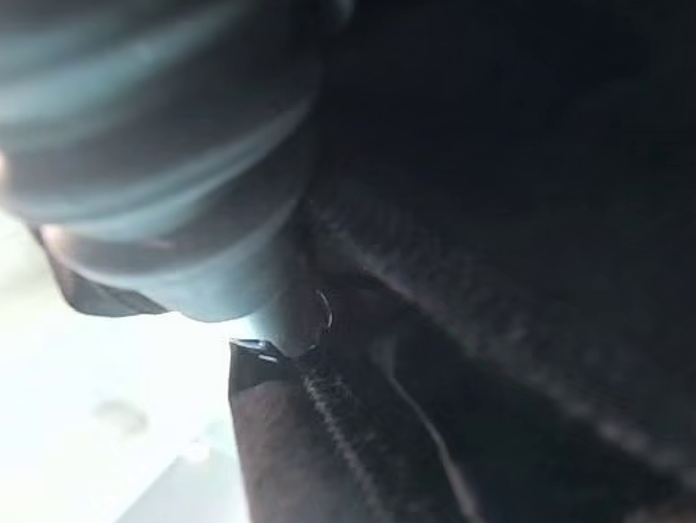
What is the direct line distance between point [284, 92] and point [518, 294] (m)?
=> 0.055 meters
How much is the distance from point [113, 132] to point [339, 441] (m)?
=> 0.064 meters
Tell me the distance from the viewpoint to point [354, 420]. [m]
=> 0.081 meters
